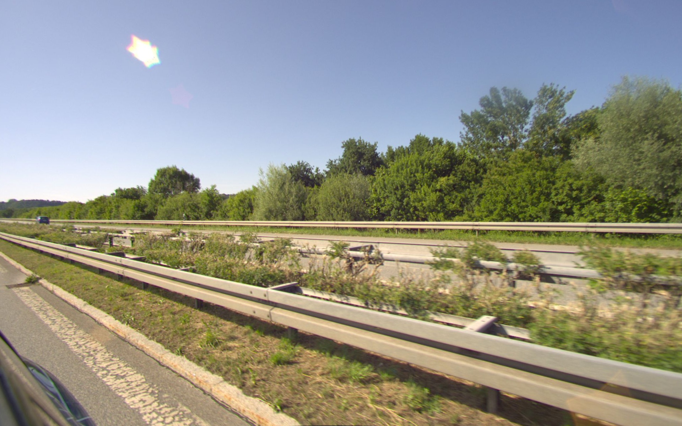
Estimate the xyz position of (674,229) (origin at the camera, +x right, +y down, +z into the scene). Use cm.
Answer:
(1050, 55, 1099)

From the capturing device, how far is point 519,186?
1660 centimetres

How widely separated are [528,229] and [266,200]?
65.2 ft

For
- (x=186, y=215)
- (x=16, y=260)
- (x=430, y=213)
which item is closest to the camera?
(x=16, y=260)

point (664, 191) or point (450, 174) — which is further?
point (450, 174)

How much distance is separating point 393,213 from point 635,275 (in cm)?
1889

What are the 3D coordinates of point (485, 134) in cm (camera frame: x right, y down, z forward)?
(1318, -660, 3123)

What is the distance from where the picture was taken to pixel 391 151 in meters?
50.8

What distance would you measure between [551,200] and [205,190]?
115ft

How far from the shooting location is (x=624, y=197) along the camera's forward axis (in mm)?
14007

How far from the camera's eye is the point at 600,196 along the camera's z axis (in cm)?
1539

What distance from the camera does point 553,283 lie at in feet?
9.05

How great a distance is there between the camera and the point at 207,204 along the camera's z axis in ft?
131

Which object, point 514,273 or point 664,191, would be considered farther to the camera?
point 664,191

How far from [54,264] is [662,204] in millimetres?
20826

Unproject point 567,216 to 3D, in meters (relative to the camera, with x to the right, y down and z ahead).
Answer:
(10.12, 0.19, 15.50)

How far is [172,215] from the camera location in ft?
141

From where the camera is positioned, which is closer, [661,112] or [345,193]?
[661,112]

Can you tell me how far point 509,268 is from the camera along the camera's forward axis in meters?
3.28

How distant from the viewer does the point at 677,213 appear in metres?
13.3

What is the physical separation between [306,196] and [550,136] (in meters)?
19.5

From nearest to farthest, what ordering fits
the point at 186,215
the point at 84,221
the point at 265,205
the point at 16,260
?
the point at 16,260 < the point at 265,205 < the point at 186,215 < the point at 84,221

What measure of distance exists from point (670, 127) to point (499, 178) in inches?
258
